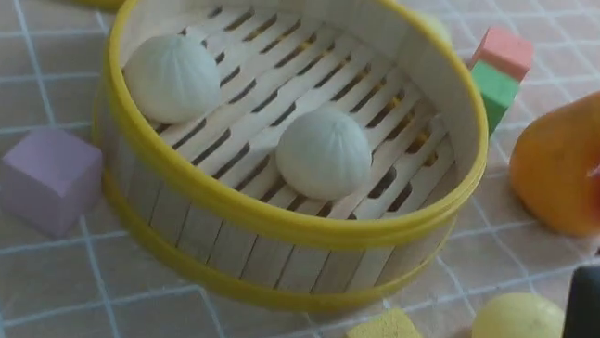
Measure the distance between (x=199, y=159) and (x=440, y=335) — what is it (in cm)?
16.1

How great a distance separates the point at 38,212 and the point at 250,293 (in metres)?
0.113

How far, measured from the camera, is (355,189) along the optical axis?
44.9 cm

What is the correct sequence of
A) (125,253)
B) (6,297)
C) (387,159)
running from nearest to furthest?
(6,297)
(125,253)
(387,159)

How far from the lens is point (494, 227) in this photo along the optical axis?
1.723ft

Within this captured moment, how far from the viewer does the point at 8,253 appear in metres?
0.411

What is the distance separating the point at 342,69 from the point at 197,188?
184 mm

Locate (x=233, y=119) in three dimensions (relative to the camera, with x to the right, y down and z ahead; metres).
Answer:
(-0.038, -0.029, 0.480)

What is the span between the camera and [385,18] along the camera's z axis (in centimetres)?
54.2

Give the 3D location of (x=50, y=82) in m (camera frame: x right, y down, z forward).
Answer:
(-0.149, -0.052, 0.498)

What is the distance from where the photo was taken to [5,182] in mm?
413

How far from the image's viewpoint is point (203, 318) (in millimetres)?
418

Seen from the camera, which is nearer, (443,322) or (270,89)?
(443,322)

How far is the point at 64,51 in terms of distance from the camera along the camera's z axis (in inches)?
20.49

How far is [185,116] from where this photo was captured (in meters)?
0.453

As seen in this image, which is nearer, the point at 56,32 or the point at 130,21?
the point at 130,21

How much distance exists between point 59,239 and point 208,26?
17.7 cm

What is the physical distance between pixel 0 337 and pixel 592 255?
354mm

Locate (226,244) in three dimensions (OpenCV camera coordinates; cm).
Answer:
(-3.5, 3.6, 40.8)

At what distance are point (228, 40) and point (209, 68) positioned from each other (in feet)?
0.248

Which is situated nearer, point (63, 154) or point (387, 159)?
point (63, 154)

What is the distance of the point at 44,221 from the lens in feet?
1.375

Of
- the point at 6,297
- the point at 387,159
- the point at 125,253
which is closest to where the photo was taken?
the point at 6,297
